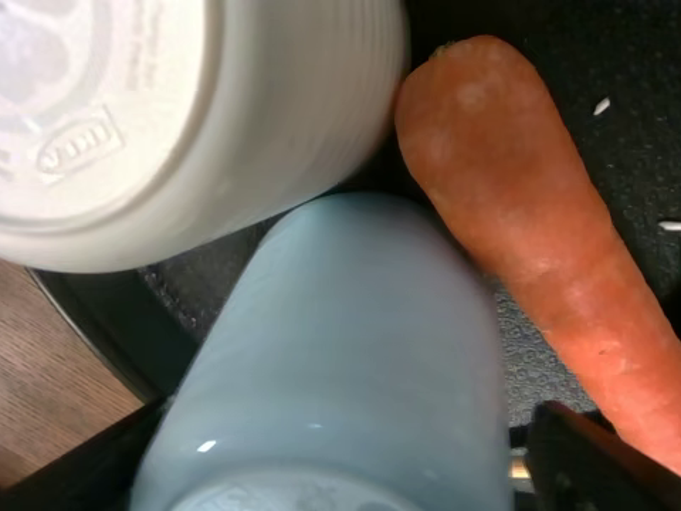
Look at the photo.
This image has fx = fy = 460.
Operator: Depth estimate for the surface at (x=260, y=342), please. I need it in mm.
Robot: 75 millimetres
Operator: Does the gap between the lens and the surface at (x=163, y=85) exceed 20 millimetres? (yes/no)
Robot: Yes
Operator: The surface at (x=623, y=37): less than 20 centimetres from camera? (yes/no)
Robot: Yes
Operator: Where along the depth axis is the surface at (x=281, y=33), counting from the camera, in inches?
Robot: 2.0 inches
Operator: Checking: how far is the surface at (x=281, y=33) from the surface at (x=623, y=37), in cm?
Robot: 9.9 centimetres
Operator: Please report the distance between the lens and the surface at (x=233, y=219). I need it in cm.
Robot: 6.7 centimetres
